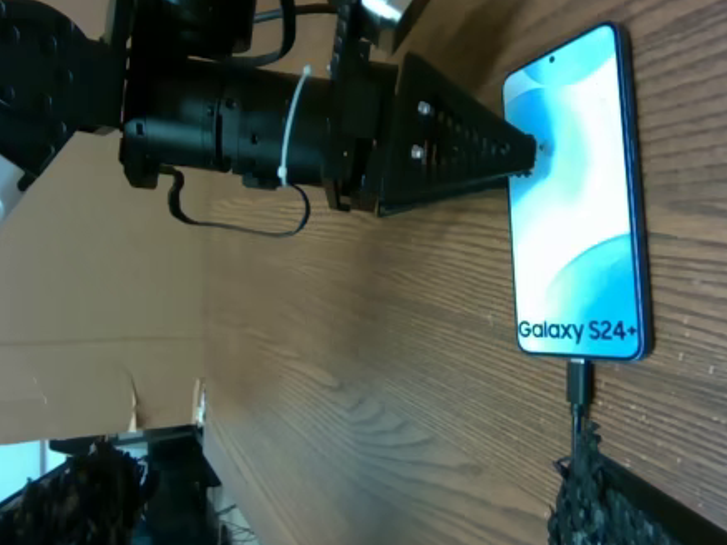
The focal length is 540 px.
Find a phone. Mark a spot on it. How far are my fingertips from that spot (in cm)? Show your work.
Where the fingertips would meet: pixel (352, 473), depth ≈ 9.5 cm
Phone: pixel (578, 235), depth ≈ 26.5 cm
Ahead = object depth − fingertip depth = 26.5 − 9.5 = 17.0 cm
Right of the fingertips ≈ 11.1 cm
Down from the fingertips ≈ -5.5 cm
Straight-line distance = √(ahead² + right² + down²) = √(17.0² + 11.1² + (-5.5)²) = 21.0 cm
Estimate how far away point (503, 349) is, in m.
0.319
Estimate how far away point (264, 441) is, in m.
0.653
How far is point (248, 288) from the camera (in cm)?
70.4
